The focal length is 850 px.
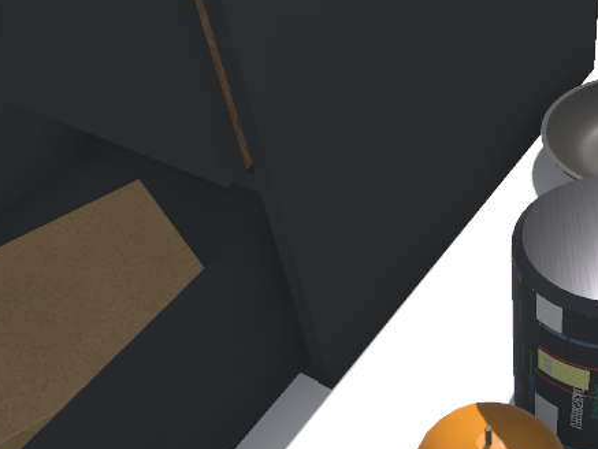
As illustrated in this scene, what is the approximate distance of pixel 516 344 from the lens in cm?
34.4

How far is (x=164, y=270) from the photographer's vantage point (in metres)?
0.445

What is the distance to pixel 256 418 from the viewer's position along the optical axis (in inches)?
15.69

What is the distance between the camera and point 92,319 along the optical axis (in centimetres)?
42.9

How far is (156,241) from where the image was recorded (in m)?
0.463

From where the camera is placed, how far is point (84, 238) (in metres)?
0.476

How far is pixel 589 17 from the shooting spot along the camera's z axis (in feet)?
1.726

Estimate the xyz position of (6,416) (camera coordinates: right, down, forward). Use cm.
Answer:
(-13.4, 8.8, 39.5)

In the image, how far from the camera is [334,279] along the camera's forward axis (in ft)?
1.262

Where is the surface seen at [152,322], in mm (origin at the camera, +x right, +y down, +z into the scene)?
(-56, 38, 331)

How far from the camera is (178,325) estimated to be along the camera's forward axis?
1.091 ft
